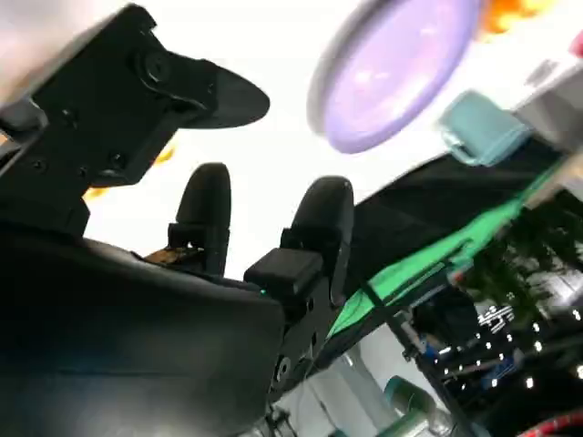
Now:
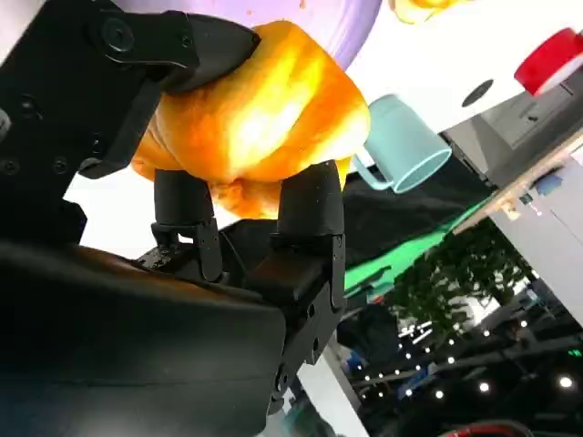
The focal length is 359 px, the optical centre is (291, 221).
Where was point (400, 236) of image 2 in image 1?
[477, 208]
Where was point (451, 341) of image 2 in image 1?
[535, 326]
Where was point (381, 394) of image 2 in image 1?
[463, 387]
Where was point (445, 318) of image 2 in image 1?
[526, 297]
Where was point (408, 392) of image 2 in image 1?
[494, 382]
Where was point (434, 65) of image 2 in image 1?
[501, 59]
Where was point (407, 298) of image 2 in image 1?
[481, 279]
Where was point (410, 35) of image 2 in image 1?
[483, 45]
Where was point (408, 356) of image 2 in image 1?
[488, 345]
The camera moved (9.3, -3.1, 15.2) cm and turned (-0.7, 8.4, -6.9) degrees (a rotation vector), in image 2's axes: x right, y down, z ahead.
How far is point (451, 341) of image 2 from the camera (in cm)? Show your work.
Same point in image 1: (535, 326)
Lens distortion: small
Corrected for the turn = (535, 326) rotated by (0.7, -8.4, 6.9) degrees = (452, 336)
Parallax in y = 336 - 341 = -5 px, too small to triangulate
Estimated depth ~ 480.2 cm
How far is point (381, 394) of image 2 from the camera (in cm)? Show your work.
Same point in image 1: (463, 387)
Lens distortion: small
Corrected for the turn = (463, 387) rotated by (0.7, -8.4, 6.9) degrees = (382, 388)
Parallax in y = 388 - 394 = -6 px, too small to triangulate
Estimated depth ~ 504.7 cm
